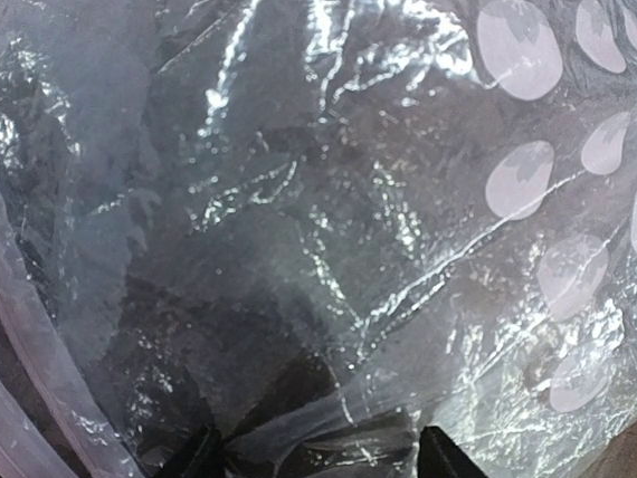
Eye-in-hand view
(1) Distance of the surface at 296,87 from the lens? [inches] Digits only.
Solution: 4
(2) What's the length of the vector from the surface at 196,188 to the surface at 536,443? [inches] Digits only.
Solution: 5
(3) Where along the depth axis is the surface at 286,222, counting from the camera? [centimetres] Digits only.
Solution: 9
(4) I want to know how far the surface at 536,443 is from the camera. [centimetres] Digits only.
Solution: 10
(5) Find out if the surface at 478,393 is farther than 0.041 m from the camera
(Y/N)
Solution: Y
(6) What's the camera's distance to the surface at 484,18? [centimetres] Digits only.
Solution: 10
